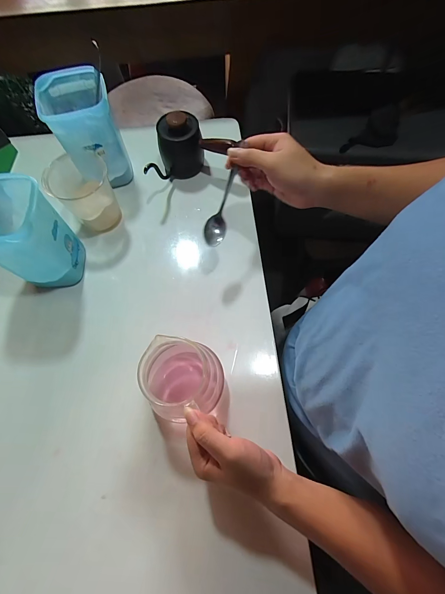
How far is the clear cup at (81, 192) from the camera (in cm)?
46.0
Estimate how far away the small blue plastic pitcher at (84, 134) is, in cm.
47.2
